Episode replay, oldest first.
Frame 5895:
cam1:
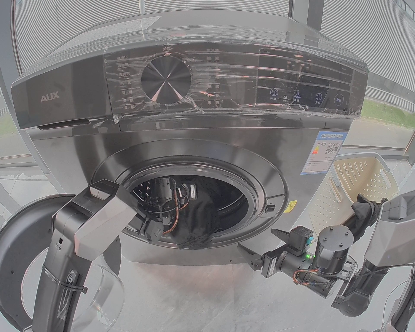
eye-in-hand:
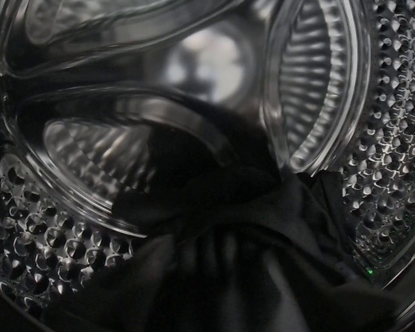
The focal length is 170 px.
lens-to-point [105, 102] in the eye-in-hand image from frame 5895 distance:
6.0 inches
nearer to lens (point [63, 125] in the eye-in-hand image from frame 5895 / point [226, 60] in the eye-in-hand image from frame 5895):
Point [226, 60] in the eye-in-hand image from frame 5895
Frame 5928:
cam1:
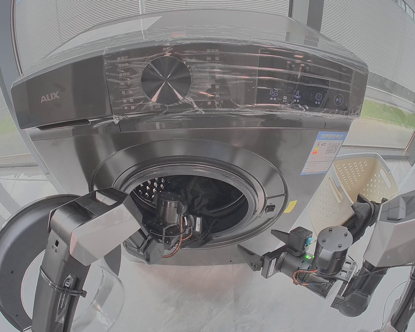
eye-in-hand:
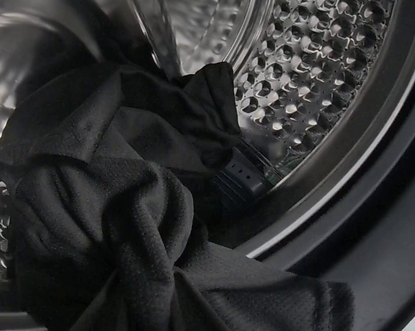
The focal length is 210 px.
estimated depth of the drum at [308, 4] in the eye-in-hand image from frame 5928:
9.1 inches
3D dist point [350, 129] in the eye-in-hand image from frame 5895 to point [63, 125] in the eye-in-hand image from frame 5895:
16.3 inches
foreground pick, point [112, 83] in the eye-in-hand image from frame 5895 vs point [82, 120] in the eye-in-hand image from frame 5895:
Point [112, 83] in the eye-in-hand image from frame 5895
